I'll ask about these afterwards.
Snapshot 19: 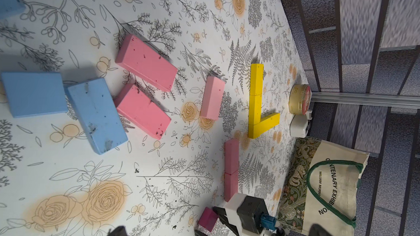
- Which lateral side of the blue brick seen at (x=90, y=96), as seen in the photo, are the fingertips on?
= right
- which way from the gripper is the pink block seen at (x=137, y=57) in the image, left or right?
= left
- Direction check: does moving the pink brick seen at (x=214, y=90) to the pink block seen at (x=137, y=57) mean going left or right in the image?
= left
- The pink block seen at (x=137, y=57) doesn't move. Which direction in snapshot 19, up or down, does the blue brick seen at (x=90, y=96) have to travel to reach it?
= up
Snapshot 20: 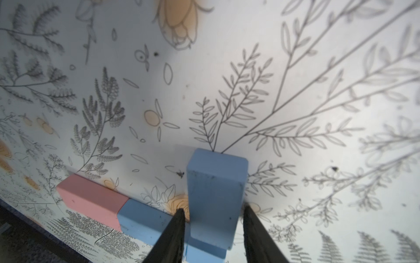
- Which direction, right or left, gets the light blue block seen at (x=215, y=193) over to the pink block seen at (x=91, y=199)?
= left
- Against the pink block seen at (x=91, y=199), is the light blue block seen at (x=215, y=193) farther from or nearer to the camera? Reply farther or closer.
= closer
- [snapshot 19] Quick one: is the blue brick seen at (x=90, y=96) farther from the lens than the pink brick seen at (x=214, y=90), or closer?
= closer
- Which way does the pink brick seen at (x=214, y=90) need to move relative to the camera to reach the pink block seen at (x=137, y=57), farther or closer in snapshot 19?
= closer
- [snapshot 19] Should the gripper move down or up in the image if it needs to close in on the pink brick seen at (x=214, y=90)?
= up
